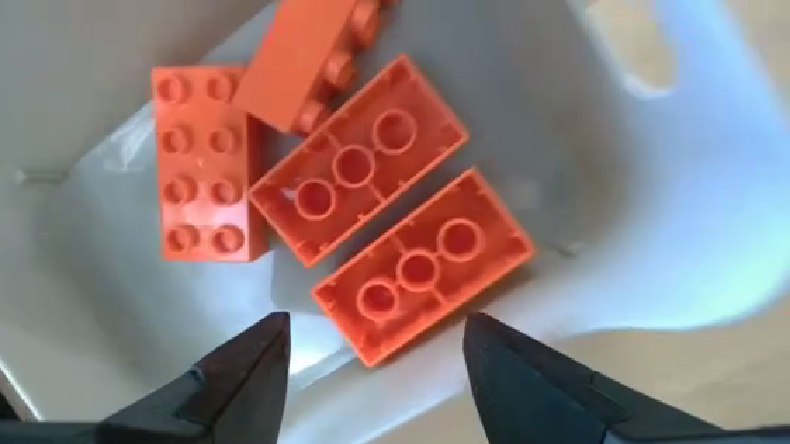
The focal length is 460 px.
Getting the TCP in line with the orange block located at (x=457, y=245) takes 2.5 cm to the right and 1.0 cm up.
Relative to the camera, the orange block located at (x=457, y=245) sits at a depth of 14.2 cm.
